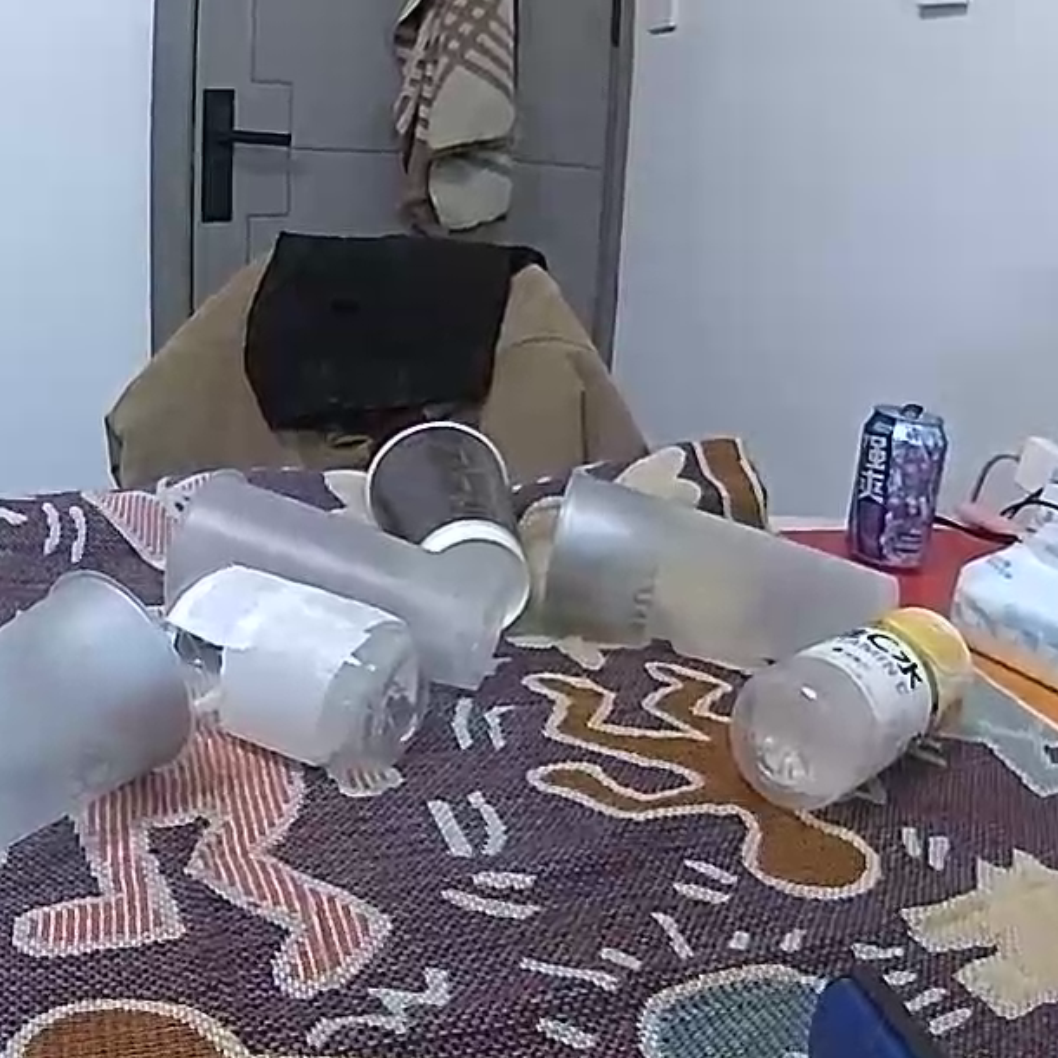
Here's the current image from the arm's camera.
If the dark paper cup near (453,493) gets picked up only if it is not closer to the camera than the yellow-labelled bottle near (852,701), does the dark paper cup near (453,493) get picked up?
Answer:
yes
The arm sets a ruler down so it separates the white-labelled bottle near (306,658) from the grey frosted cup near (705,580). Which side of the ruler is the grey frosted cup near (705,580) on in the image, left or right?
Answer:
right
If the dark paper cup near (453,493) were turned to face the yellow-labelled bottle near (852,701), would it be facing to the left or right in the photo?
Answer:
right
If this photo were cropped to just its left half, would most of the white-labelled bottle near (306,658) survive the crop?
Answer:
yes
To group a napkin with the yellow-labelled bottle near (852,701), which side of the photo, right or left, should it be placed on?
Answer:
right
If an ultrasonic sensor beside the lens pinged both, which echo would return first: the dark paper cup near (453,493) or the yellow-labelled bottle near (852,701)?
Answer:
the yellow-labelled bottle
